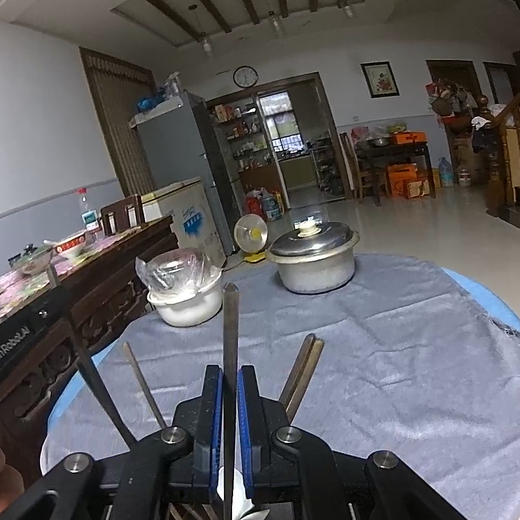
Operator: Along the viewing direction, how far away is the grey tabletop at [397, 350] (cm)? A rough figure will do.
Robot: 42 cm
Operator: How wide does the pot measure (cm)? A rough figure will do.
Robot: 21 cm
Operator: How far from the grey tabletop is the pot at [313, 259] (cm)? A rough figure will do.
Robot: 26 cm
